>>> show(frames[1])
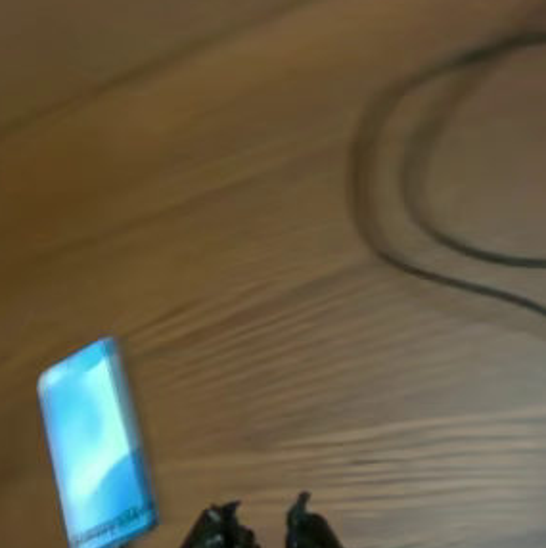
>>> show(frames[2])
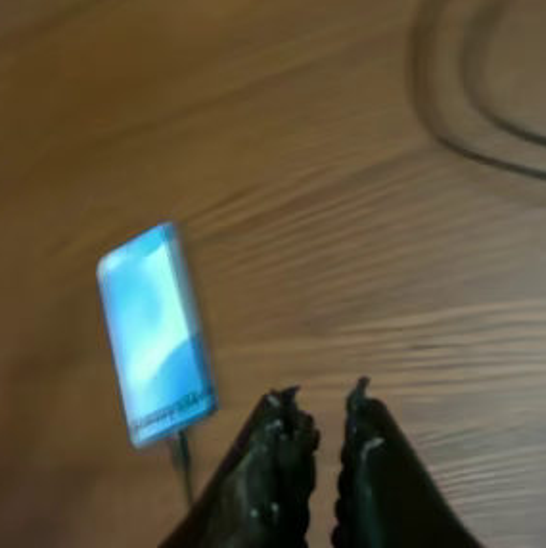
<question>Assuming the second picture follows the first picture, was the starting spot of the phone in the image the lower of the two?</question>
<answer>yes</answer>
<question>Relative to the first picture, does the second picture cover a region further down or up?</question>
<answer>down</answer>
